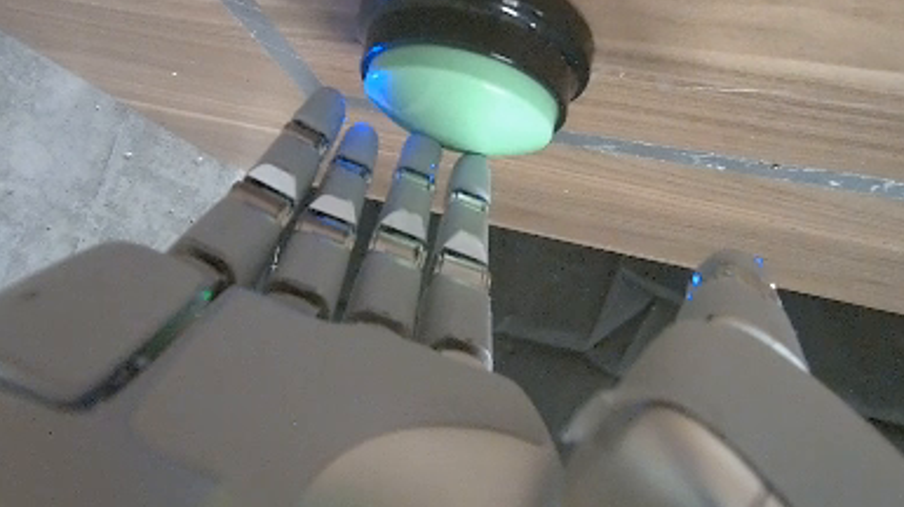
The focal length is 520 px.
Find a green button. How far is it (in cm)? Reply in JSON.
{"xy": [466, 62], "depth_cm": 14.5}
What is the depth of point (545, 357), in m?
0.496
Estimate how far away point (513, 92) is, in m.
0.147
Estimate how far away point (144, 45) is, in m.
0.295
